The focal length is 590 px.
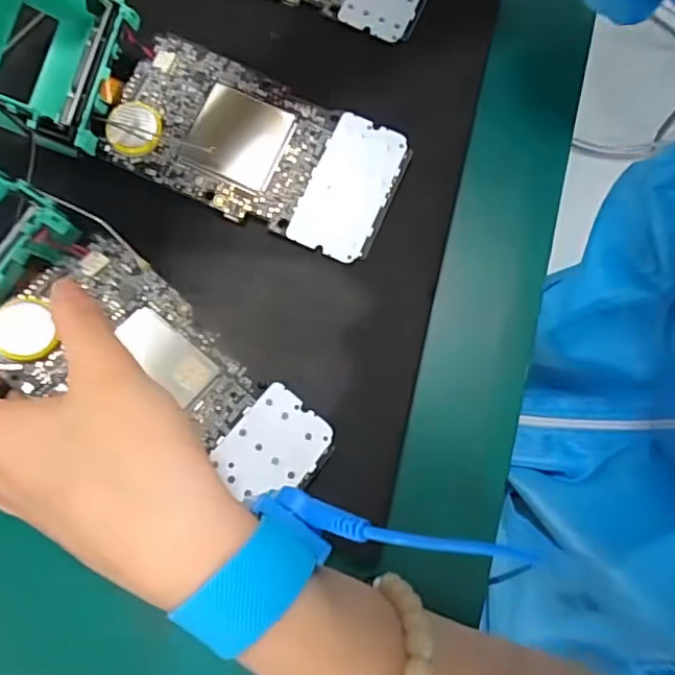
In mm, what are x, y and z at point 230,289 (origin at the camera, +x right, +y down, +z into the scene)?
(-48, -21, 258)

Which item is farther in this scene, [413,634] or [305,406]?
[305,406]

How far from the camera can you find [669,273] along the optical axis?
1.027ft

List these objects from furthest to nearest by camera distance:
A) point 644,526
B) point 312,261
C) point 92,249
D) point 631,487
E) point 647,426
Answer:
1. point 647,426
2. point 631,487
3. point 644,526
4. point 312,261
5. point 92,249

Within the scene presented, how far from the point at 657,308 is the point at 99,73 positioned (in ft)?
1.005

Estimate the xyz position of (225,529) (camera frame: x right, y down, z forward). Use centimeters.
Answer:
(-3.0, 5.2, 16.0)

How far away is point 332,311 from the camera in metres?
0.253

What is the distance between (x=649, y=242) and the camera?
310 millimetres

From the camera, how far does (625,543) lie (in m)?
0.280

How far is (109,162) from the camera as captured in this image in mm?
260

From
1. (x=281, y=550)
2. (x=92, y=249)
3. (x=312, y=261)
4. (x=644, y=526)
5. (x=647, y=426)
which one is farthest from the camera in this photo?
(x=647, y=426)

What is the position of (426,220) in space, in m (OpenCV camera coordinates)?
(0.040, -0.053, 0.267)

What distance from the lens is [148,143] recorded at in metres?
0.260

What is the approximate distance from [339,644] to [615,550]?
173 millimetres

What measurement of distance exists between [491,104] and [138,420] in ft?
0.770

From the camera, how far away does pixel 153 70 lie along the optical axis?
0.266 meters

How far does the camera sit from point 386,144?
26.6 centimetres

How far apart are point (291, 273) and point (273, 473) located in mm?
85

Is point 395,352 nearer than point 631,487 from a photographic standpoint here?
Yes

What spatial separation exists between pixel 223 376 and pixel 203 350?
1.3 cm

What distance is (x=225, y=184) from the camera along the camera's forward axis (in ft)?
0.854

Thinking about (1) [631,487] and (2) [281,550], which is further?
(1) [631,487]

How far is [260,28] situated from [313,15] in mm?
27
